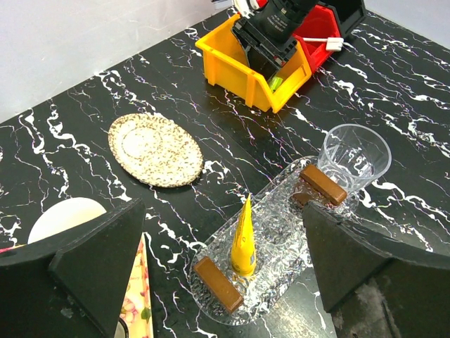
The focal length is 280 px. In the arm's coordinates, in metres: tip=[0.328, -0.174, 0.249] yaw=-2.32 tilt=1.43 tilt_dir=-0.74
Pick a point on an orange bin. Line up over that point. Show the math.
Orange bin: pixel (227, 70)
Spot straight below the gripper: (226, 276)
Gap right in the image ≈ -0.001 m
Gap up in the image ≈ 0.340 m
Image right, in the arm's axes = (cos(yaw), sin(yaw)) = (cos(-2.32), sin(-2.32)) = (-0.681, -0.732)
Image up, in the arm's axes = (-sin(yaw), cos(yaw)) = (0.732, -0.681)
Move = gap right × image right + gap up × image up = -0.001 × (-0.681, -0.732) + 0.340 × (0.732, -0.681) = (0.250, -0.231) m
Target = tip + move = (0.328, -0.174) + (0.250, -0.231) = (0.578, -0.405) m
Distance to move = √(0.250² + (-0.231)²) = 0.340 m
Lined up to begin with (within 0.02 m)? 0.340 ≥ 0.02, so no
